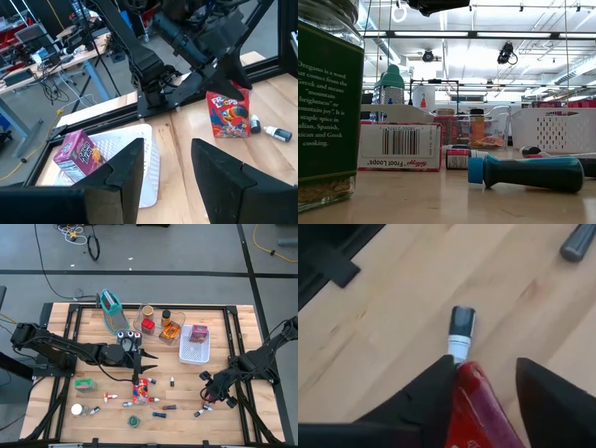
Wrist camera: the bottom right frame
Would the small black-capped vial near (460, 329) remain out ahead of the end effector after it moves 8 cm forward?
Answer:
yes
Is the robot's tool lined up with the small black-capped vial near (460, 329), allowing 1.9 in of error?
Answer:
yes
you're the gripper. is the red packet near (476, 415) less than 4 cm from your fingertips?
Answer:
yes
